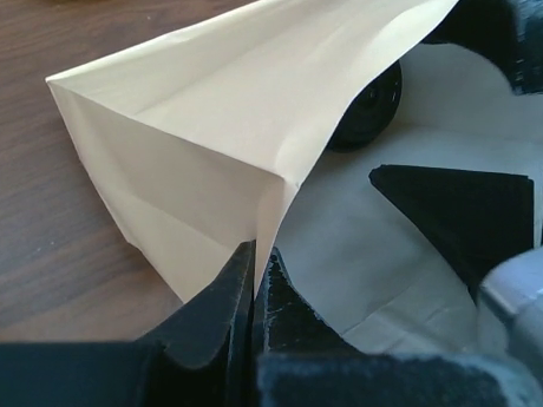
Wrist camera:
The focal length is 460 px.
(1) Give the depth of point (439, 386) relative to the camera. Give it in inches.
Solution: Point (439, 386) appears at a camera distance of 1.3 inches.
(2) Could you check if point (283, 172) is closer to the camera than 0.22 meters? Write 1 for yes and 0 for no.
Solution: 1
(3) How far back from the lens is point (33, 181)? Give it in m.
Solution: Along the camera's viewing axis, point (33, 181) is 0.347 meters out.
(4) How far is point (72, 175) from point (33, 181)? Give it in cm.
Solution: The vector from point (72, 175) to point (33, 181) has a length of 2.7 centimeters.
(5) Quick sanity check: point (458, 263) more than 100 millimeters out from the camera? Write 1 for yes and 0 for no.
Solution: 1
